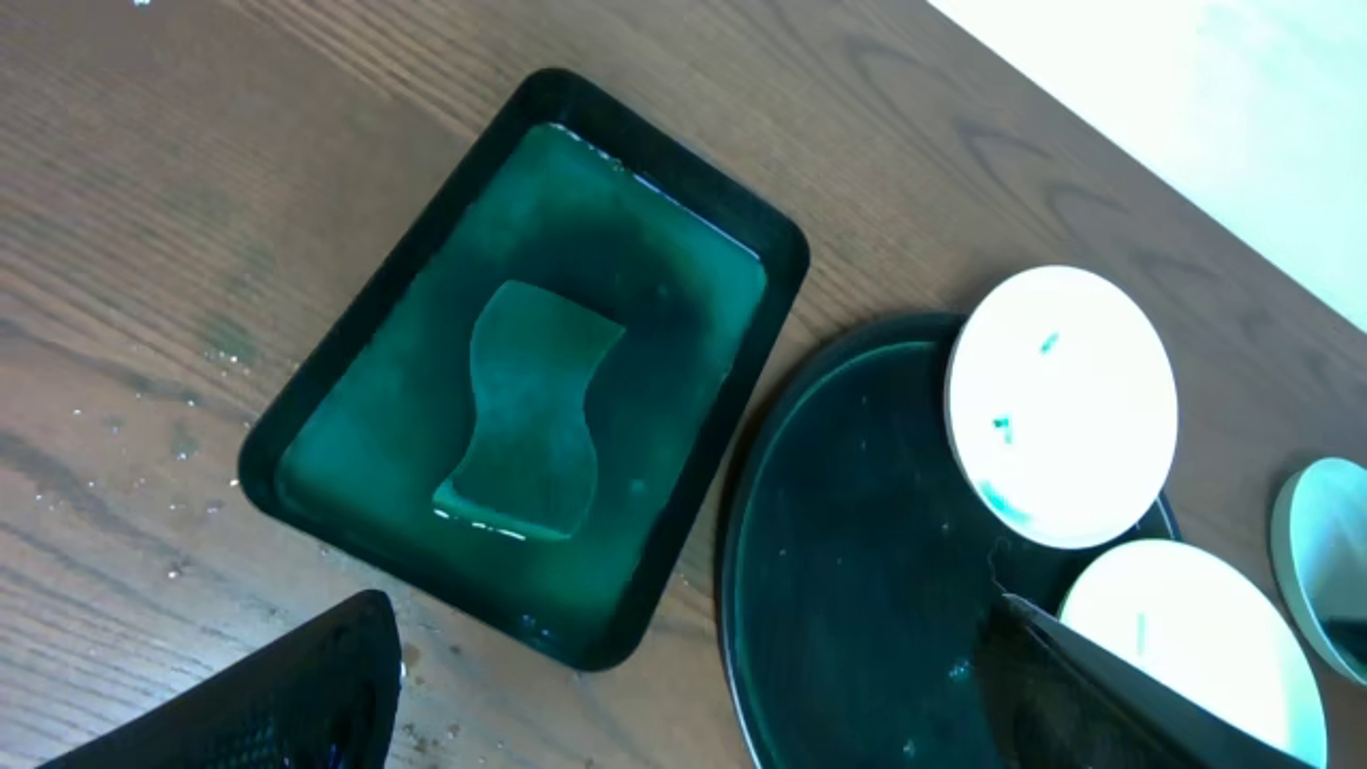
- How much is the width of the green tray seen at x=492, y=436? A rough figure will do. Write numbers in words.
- Twenty centimetres.
